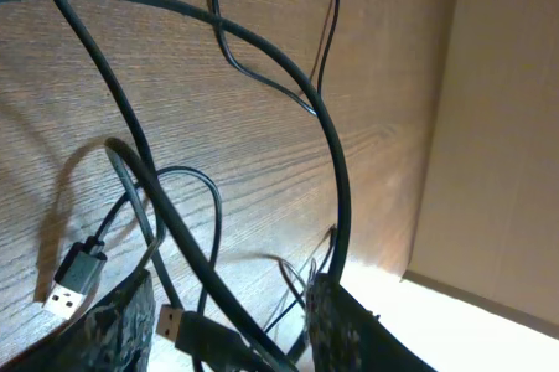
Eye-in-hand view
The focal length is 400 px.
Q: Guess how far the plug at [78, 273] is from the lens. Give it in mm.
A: 164 mm.
